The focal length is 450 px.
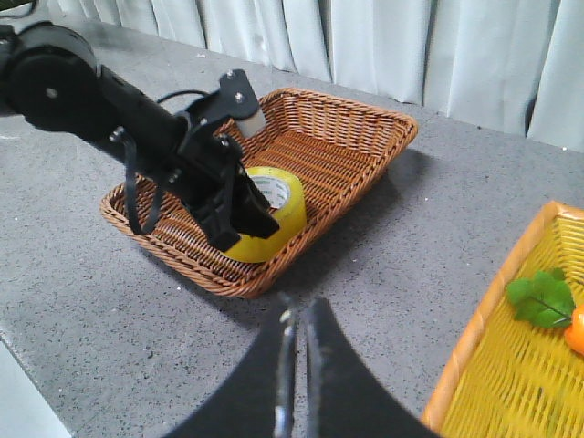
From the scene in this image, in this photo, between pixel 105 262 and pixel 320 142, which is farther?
pixel 320 142

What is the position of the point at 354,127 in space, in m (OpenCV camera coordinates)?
(0.080, -0.112, 0.608)

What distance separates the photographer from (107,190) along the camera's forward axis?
64.0 cm

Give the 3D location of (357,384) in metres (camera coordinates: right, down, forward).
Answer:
(0.010, 0.029, 0.075)

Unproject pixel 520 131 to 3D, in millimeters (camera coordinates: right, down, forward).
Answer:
(305, -105, 611)

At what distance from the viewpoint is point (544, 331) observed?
383mm

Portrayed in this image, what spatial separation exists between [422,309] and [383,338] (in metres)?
0.050

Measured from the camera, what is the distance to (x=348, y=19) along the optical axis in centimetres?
69.6

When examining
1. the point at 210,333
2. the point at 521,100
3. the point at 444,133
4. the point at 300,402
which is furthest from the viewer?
the point at 444,133

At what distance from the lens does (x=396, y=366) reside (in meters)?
0.386

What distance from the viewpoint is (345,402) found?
0.229 ft

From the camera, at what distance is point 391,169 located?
59.4 cm

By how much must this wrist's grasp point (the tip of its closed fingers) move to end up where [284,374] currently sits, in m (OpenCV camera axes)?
(-0.003, -0.003, -0.038)

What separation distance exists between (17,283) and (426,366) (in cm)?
45.5

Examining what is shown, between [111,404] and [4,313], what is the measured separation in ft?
0.626

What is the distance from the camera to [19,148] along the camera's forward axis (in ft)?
2.508

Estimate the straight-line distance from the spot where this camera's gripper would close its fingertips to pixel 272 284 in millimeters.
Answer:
339

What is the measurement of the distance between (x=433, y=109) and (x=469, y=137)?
9.0cm

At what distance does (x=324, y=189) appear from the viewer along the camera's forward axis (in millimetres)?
560

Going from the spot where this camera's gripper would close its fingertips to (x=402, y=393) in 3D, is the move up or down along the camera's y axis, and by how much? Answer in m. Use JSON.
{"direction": "down", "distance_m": 0.118}

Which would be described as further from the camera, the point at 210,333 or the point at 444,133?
the point at 444,133

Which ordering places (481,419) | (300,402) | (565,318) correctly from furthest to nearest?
(565,318)
(481,419)
(300,402)

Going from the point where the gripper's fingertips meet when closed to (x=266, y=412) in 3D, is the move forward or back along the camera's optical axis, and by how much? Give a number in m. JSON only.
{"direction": "back", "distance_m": 0.050}

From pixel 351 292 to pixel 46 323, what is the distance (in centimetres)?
31.7

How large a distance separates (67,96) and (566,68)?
1.737 ft

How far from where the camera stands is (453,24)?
0.612 meters

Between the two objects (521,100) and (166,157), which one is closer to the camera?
(166,157)
